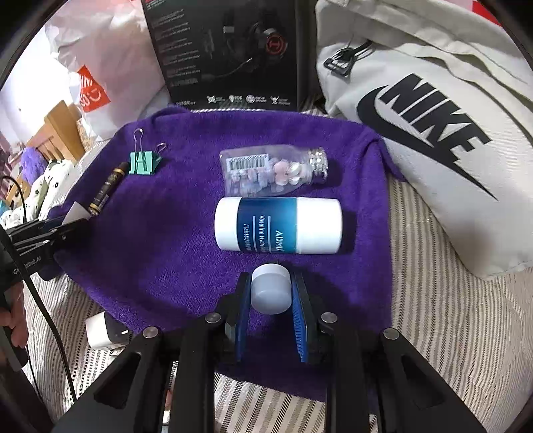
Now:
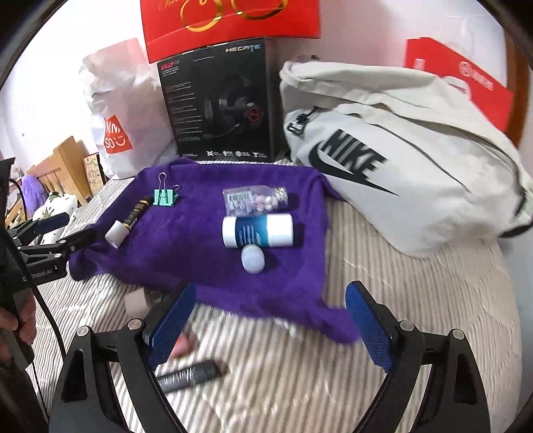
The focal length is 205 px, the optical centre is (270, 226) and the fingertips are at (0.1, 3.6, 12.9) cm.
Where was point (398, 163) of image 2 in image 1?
[503, 151]
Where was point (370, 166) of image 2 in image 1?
[466, 143]
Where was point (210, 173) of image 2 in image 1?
[206, 125]
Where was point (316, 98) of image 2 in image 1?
[372, 28]
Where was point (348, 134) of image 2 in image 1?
[429, 83]
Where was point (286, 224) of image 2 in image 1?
[332, 217]
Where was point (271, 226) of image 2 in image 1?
[303, 220]
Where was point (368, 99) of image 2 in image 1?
[450, 45]
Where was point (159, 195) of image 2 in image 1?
[135, 159]
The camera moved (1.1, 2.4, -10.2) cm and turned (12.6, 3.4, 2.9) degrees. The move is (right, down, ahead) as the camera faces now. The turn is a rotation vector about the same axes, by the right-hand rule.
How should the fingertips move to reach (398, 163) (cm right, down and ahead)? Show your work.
In image 1: (503, 151)
Lens distortion: too large to triangulate
Depth: about 17.5 cm
Right of the camera: about 13.1 cm
Down from the camera: about -6.5 cm
Offset = (right, down, depth) - fingertips = (13.1, -6.5, 17.5) - (0.1, 3.6, 12.9) = (13.0, -10.1, 4.6) cm
Between the fingers? no
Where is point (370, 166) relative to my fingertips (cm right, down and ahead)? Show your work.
In image 1: (466, 143)
Lens distortion: too large to triangulate
Depth: about 20.3 cm
Right of the camera: about 11.2 cm
Down from the camera: about -6.8 cm
Offset = (right, down, depth) - fingertips = (11.2, -6.8, 20.3) - (0.1, 3.6, 12.9) = (11.1, -10.4, 7.4) cm
Between the fingers? no
